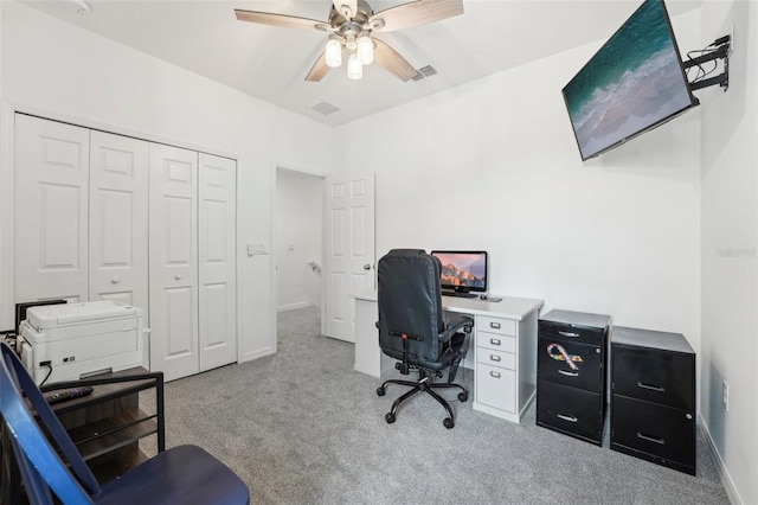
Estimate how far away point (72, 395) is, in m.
1.267
